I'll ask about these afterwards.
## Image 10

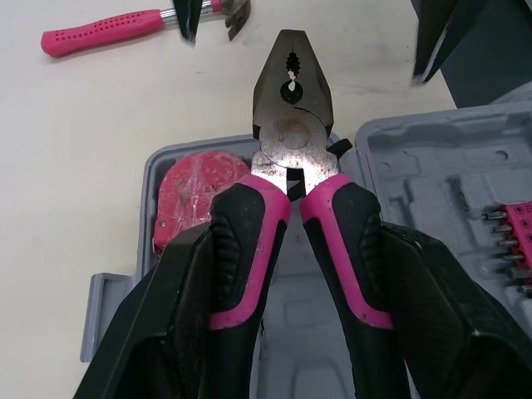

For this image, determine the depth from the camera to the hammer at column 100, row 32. Close to 27.9 cm.
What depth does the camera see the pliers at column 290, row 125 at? The pliers at column 290, row 125 sit about 10.4 cm away.
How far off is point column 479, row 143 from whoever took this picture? Roughly 20.4 cm from the viewpoint.
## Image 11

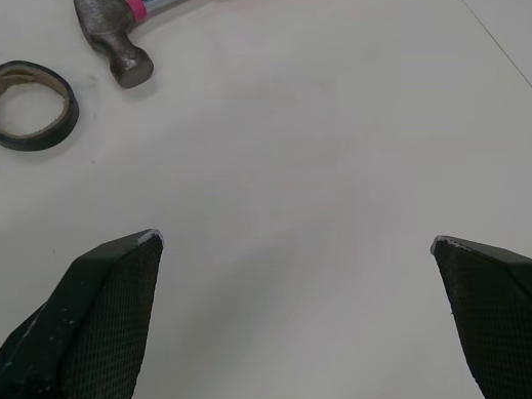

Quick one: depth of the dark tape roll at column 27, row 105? The dark tape roll at column 27, row 105 sits about 20.4 cm away.
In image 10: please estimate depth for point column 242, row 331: 7.6 cm from the camera.
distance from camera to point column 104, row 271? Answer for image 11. It's 6.9 cm away.
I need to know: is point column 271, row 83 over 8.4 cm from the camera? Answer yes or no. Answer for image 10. yes
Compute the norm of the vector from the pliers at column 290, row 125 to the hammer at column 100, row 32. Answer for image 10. They're about 26.0 cm apart.
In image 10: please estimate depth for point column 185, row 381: Roughly 6.1 cm from the viewpoint.
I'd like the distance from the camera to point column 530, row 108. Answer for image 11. Roughly 29.8 cm from the viewpoint.
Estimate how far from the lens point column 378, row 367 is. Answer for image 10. Looks like 7.3 cm.
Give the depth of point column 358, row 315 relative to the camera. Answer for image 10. 7.6 cm from the camera.
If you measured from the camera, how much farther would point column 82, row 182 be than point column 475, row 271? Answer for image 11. About 12.1 cm.
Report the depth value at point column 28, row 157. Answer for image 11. 19.9 cm or so.
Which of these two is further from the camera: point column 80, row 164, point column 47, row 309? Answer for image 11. Looks like point column 80, row 164.
